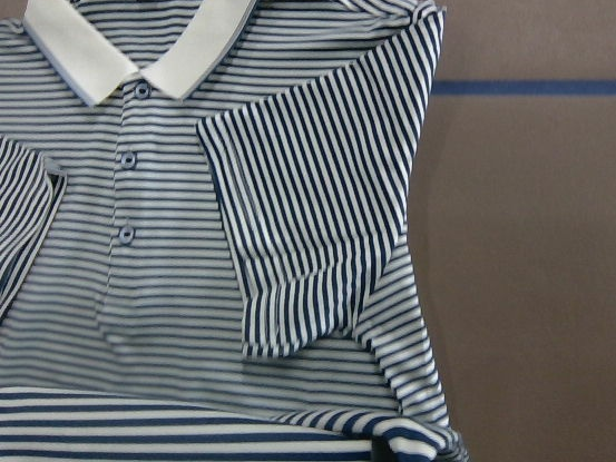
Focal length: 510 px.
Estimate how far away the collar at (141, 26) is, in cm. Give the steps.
Real span ≈ 16.5 cm
Endpoints: (38, 45), (251, 7)
Span in the image = √((251 - 38)² + (45 - 7)²) = 216 px
Depth = focal length · real span / span in the image = 510 · 16.5 / 216 = 39.0 cm
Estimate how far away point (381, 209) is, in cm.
31.4
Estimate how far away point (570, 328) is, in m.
0.295
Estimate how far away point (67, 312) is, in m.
0.343
